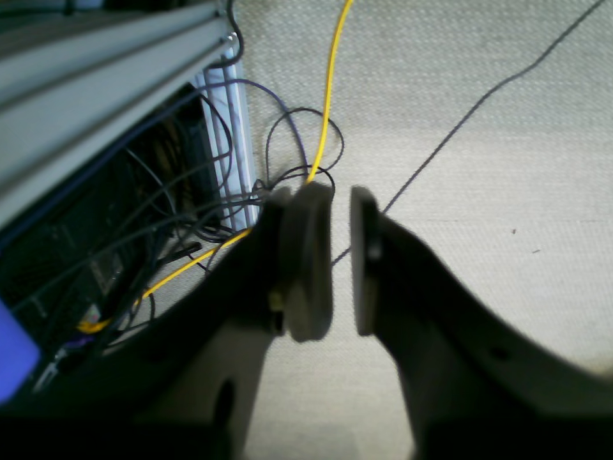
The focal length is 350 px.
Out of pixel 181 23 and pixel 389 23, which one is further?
pixel 389 23

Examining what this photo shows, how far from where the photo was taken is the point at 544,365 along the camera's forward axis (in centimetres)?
5.1

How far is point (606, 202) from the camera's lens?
662mm

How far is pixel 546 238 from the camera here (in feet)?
2.341

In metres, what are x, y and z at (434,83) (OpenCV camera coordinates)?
(0.208, -0.237, 0.551)

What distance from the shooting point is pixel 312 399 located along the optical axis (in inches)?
43.13

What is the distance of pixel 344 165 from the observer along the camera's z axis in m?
0.634

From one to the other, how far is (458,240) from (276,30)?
0.524m

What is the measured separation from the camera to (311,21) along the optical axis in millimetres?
508

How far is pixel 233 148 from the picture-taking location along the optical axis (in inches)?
23.64

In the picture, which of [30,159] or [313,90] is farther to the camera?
[313,90]

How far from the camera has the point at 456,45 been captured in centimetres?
51.9

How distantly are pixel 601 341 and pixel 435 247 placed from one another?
0.622m

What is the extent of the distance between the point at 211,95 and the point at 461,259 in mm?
595

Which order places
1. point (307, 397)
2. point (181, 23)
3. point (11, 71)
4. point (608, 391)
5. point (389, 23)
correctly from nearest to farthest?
point (608, 391)
point (11, 71)
point (181, 23)
point (389, 23)
point (307, 397)

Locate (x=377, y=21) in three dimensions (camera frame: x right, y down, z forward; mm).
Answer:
(105, -306, 505)

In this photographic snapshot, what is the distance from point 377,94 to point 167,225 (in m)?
0.441

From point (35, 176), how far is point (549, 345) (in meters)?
1.140

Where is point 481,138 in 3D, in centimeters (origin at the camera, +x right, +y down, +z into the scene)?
(31.0, -16.3, 59.8)

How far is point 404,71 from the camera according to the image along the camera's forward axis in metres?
0.541

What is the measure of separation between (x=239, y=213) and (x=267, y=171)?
9.5 centimetres

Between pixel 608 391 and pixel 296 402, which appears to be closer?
pixel 608 391

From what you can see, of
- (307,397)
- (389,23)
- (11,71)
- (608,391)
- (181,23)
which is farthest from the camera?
(307,397)
